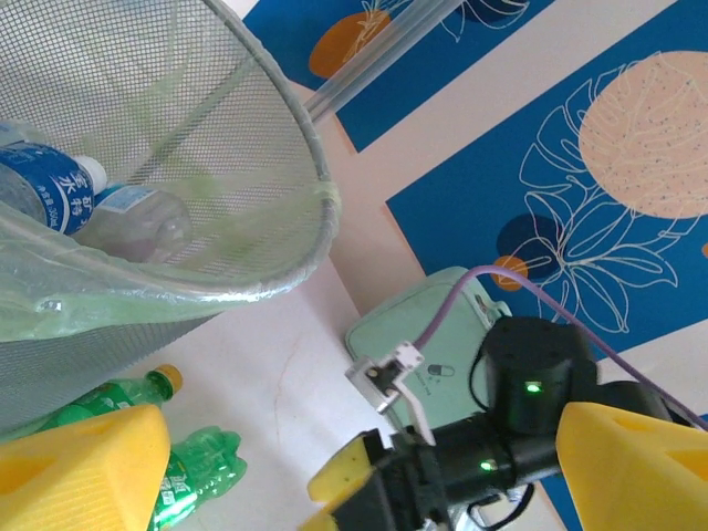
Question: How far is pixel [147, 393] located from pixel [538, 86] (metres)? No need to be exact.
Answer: 0.70 m

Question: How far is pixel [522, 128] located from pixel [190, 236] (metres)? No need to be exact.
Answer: 0.58 m

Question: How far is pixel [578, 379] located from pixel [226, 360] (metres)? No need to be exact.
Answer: 0.38 m

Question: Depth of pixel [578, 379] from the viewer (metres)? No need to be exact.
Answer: 0.28 m

